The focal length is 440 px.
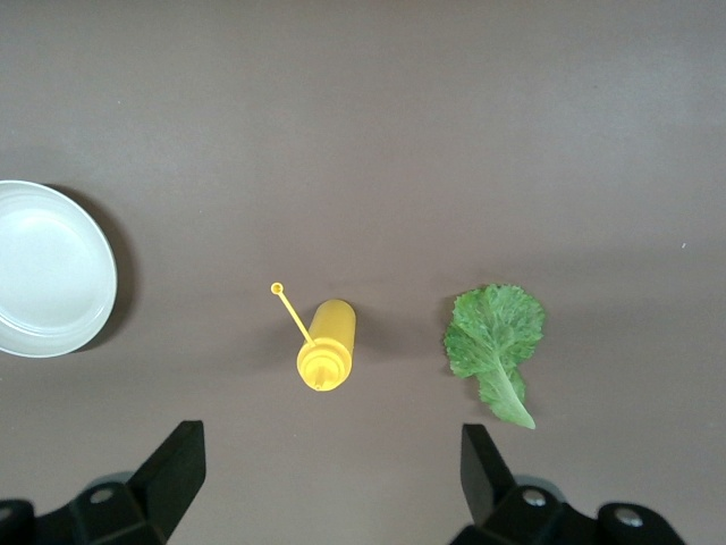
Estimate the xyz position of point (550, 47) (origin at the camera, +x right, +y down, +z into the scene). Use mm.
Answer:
(195, -240, 459)

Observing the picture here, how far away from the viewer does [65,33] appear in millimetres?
459

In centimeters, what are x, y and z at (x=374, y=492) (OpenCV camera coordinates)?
(1.2, 27.8, 55.8)

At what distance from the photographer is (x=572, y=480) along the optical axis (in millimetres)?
554

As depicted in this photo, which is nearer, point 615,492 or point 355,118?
point 355,118

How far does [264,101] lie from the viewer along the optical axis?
0.471 metres

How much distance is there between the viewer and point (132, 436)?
0.545m

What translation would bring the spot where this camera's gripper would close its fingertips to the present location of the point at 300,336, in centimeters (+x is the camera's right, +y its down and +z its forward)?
(-6.7, 1.4, 35.6)

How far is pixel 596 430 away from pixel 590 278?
195 millimetres

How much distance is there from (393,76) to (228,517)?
0.574 meters

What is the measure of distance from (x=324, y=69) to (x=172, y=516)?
1.458ft

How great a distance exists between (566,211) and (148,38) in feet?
1.611

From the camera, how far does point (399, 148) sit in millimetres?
479

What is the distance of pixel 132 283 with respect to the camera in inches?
20.01

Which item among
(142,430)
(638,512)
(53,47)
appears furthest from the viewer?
(142,430)

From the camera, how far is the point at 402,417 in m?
0.539

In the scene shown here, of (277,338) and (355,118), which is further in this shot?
(277,338)

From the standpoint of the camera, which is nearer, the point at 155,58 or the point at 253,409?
the point at 155,58

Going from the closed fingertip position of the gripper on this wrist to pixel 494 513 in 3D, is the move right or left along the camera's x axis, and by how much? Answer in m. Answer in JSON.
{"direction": "right", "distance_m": 0.040}

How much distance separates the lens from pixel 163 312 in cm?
51.5

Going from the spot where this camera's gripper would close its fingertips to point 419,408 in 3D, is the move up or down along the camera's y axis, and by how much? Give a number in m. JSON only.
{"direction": "down", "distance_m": 0.104}

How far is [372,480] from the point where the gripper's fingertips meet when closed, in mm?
441

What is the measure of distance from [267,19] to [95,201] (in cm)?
27.5

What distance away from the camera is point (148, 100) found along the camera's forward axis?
0.471 m

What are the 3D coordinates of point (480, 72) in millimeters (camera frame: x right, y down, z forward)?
(122, -215, 464)

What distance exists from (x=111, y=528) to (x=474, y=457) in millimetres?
93

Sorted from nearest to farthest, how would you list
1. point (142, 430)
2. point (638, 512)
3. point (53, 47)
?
point (638, 512) → point (53, 47) → point (142, 430)
